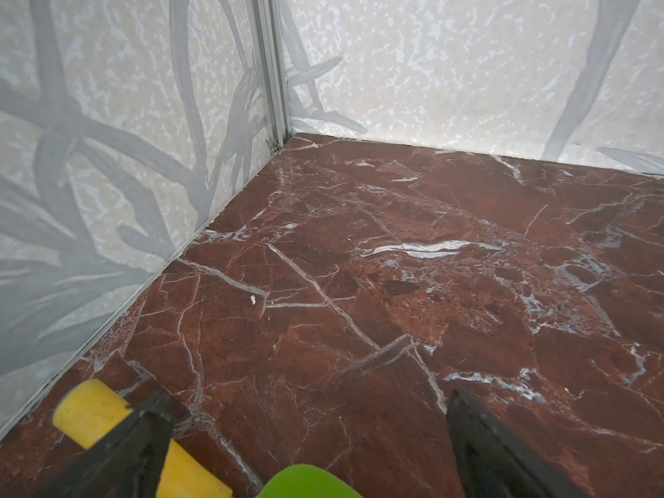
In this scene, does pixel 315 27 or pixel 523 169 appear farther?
pixel 315 27

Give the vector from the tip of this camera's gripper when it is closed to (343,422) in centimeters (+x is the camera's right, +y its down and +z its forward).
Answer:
(1.5, 4.6, 7.4)

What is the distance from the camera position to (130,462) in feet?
0.23

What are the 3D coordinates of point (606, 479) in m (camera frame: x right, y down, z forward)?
(0.137, 0.108, 0.153)

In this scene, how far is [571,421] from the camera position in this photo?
17.0cm

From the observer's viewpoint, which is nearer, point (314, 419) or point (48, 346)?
point (314, 419)

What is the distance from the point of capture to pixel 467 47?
1.139 feet

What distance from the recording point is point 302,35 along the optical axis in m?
0.39

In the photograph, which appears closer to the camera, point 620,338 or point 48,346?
point 620,338

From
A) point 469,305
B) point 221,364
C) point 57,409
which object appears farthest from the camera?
point 469,305

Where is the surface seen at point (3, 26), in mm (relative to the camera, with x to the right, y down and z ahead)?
(-219, -139, 167)

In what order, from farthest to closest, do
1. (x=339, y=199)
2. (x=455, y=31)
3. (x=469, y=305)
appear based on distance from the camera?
(x=455, y=31) → (x=339, y=199) → (x=469, y=305)

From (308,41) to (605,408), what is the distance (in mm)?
463

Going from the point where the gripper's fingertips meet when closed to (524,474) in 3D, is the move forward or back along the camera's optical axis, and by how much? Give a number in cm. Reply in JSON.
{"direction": "back", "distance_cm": 2.9}

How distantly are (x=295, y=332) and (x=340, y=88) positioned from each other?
0.36 metres

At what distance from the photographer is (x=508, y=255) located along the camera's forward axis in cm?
25.7

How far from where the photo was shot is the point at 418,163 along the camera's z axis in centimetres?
36.5

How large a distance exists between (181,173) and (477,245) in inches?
12.95

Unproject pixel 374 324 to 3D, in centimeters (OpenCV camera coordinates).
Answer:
(3.1, 5.3, 21.2)

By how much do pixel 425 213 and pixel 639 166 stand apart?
282 millimetres

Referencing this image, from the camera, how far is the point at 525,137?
38.6cm

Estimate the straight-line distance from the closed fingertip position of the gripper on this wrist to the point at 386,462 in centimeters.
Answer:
9.3

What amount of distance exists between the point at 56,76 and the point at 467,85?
425 millimetres

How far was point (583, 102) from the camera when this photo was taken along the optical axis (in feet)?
1.14

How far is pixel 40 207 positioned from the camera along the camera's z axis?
0.668ft

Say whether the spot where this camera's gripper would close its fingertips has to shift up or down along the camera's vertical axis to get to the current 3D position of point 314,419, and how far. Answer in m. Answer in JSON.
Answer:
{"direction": "down", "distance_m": 0.046}

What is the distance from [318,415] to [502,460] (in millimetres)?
121
